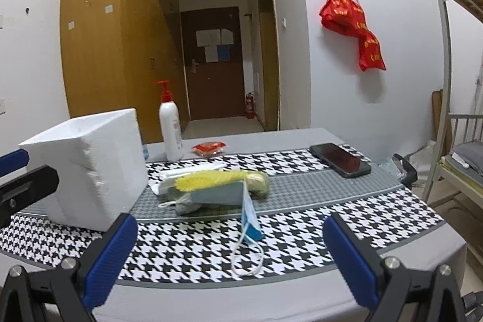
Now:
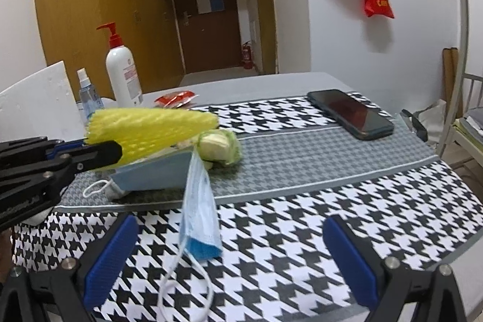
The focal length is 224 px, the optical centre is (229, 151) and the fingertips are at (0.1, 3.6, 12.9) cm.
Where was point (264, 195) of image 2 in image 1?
[286, 210]
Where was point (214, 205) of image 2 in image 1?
[256, 216]
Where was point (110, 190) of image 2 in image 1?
[181, 207]
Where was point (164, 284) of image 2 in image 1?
[233, 257]
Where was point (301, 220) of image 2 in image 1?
[309, 222]
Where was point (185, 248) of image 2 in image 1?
[243, 238]
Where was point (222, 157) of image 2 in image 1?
[258, 188]
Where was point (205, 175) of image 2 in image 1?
[251, 197]
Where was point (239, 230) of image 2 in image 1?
[273, 228]
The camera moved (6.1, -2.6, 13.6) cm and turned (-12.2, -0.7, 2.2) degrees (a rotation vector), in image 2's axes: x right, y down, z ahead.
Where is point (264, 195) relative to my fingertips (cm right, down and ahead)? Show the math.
Same point in image 1: (286, 210)
Lens distortion: too large to triangulate
Depth ~ 21.1 cm
Right of the camera ~ 3.4 cm
Down from the camera ~ 4.3 cm
From the fingertips = (right, down, depth) - fingertips = (3.4, 4.3, 21.1) - (0.1, 3.6, 12.9) = (3.3, 0.7, 8.2) cm
Is that point where the fingertips would close? no
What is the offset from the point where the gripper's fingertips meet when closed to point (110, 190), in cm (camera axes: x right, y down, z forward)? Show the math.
Same point in image 1: (181, 207)
Lens distortion: too large to triangulate
Depth ~ 21.9 cm
Right of the camera ~ -13.2 cm
Down from the camera ~ 4.4 cm
From the fingertips = (right, down, depth) - fingertips = (-13.2, 4.4, 21.9) - (0.1, 3.6, 12.9) = (-13.3, 0.8, 9.0) cm
Is that point where the fingertips would close? no
